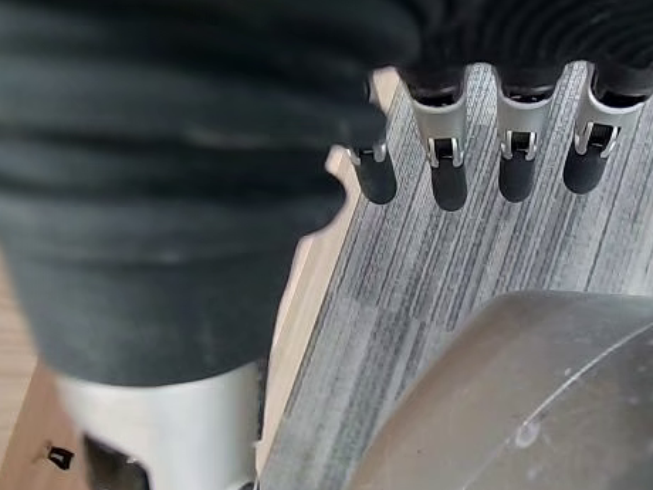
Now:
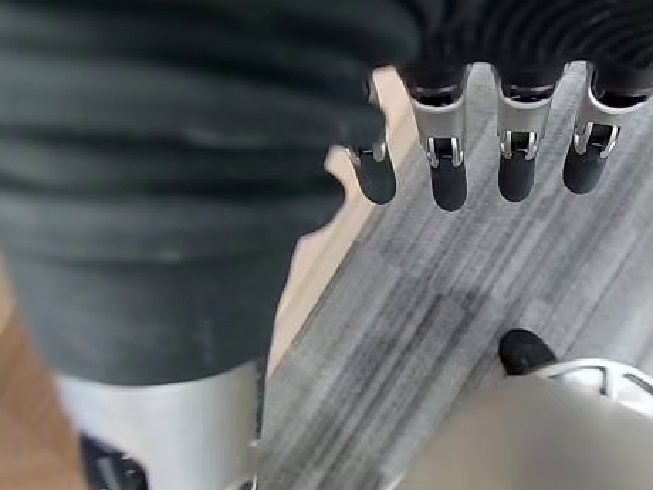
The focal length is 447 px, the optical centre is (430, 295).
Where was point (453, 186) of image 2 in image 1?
on the gripper
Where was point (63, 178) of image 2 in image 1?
on the gripper
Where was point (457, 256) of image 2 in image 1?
[431, 273]
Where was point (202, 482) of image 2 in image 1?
on the gripper
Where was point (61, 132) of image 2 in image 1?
on the gripper
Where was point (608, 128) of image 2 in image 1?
on the gripper
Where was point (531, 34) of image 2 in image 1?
on the gripper
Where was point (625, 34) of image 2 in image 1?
on the gripper
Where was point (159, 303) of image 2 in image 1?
on the gripper
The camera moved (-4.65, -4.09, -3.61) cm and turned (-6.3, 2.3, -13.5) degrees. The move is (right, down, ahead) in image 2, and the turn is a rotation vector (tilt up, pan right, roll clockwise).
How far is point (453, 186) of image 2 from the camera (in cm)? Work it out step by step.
Match in image 1: it moves with the camera, so can't triangulate
Depth ≈ 17.0 cm
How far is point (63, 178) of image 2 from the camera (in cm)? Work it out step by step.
Match in image 1: it moves with the camera, so can't triangulate
Depth ≈ 5.2 cm
